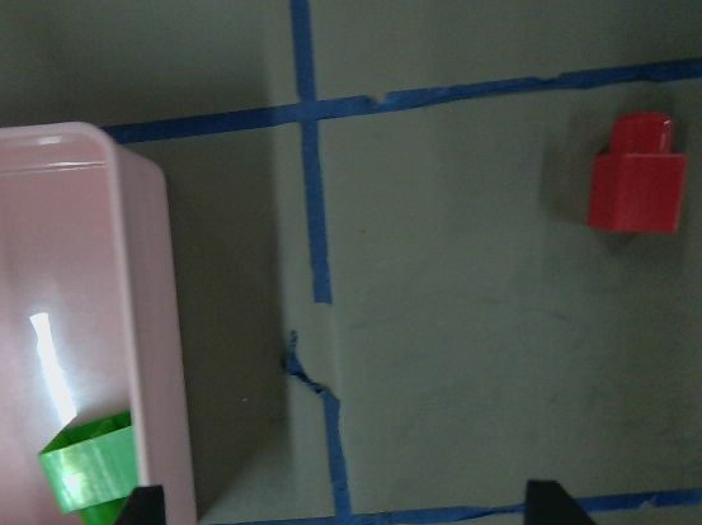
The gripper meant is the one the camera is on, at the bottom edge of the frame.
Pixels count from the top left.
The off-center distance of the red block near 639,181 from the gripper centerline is 152 millimeters right.
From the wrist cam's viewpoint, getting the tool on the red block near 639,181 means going up.
